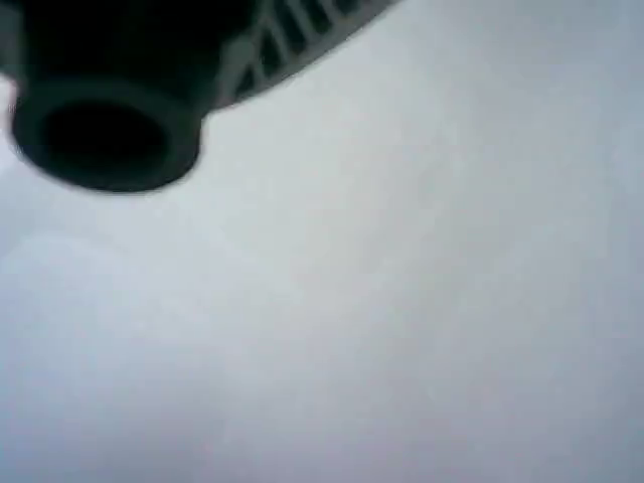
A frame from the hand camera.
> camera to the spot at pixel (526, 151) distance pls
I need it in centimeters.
20.2 centimeters
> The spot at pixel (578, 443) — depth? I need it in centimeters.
23.4 centimeters
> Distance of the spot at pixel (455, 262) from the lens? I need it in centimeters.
21.3 centimeters
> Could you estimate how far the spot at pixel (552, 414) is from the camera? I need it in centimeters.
23.0 centimeters
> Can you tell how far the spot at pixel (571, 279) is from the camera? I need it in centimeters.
21.5 centimeters
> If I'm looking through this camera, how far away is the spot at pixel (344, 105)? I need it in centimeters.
19.8 centimeters
